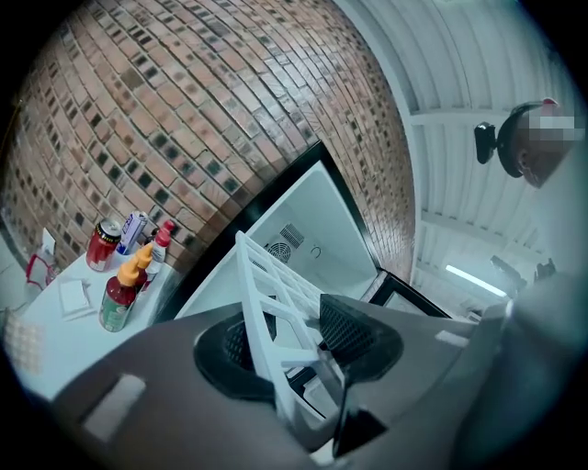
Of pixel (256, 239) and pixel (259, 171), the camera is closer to pixel (256, 239).
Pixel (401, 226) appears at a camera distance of 1284 mm.
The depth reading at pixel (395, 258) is 1511 mm.
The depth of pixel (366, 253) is 312 mm.
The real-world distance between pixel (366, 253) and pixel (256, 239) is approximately 290 mm.
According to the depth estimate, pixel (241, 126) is 376 mm from the camera.
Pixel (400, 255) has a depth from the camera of 1588 mm.
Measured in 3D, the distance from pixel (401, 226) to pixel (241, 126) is 1618 mm.
